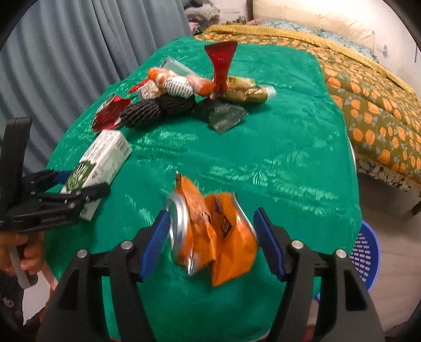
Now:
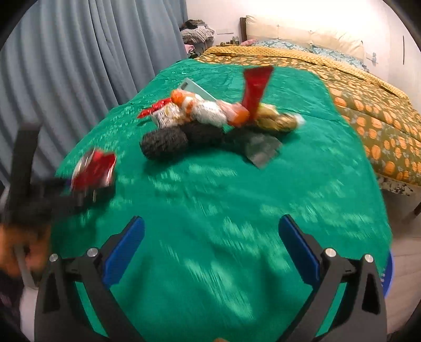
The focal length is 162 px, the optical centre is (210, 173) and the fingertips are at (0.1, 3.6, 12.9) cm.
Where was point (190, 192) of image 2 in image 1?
[154, 153]
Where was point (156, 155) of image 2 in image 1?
[132, 124]
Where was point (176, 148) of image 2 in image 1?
[149, 117]
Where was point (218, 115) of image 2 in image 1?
[185, 88]
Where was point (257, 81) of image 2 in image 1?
[221, 55]
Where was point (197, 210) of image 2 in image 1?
[158, 168]
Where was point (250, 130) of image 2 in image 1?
[219, 101]
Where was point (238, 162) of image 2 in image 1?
[203, 128]
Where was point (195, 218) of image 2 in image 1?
[154, 175]
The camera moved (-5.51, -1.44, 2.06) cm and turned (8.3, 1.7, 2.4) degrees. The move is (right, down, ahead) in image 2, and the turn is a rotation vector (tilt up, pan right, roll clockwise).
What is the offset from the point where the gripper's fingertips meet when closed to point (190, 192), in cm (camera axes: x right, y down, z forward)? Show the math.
Match in image 1: (154, 153)
Lens distortion: small
Corrected for the turn = (154, 153) rotated by (-8.3, -1.7, -2.4) degrees = (149, 179)
Shift in x = 149 - 190 = -41 px
Pixels from centre = 149 - 210 = -61 px
Depth = (focal length * move right - pixels from centre * move ahead) / shift = (162 * (-5.51) - (-61) * 2.06) / (-41) = (-892.62 - (-125.66)) / (-41) = -766.96 / (-41) = 18.7 cm
Right of the camera = (x - centre x) * depth / focal length = (190 - 210) * 18.7 / 162 = -2.3 cm
Down from the camera = (y - centre y) * depth / focal length = (192 - 173) * 18.7 / 162 = 2.2 cm
Offset = (right, down, depth) - fingertips = (-2.3, 2.2, 18.7) - (0.1, 3.6, 12.9) = (-2.4, -1.4, 5.8) cm
Would closing now pinch that exact spot? no
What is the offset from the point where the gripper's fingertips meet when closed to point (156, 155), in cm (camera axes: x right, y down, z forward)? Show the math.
Match in image 1: (132, 124)
Lens distortion: too large to triangulate
Estimated depth ~ 19.7 cm
Right of the camera ~ -6.8 cm
Down from the camera ~ -2.3 cm
Offset = (right, down, depth) - fingertips = (-6.8, -2.3, 19.7) - (0.1, 3.6, 12.9) = (-6.9, -5.9, 6.8) cm
Would closing now pinch that exact spot? no
